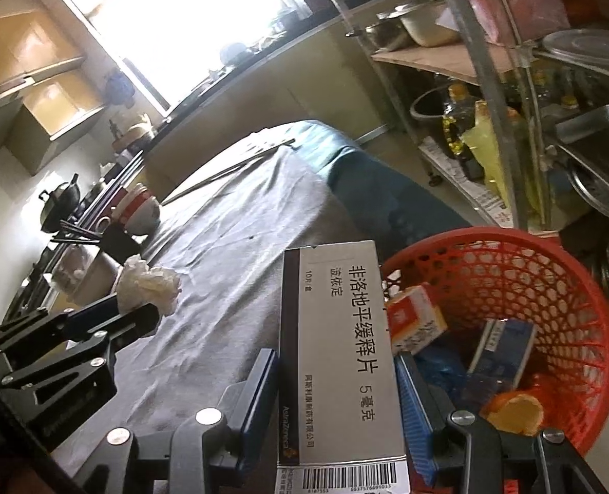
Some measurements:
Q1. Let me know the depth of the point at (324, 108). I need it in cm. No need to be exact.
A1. I'd estimate 155 centimetres.

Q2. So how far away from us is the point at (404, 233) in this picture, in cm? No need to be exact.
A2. Depth: 37 centimetres.

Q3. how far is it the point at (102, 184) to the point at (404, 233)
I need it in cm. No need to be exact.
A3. About 186 centimetres.

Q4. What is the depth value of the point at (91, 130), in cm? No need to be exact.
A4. 193 centimetres, roughly.

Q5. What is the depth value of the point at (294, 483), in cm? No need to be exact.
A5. 8 centimetres from the camera.

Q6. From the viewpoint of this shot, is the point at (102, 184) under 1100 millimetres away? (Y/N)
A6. N

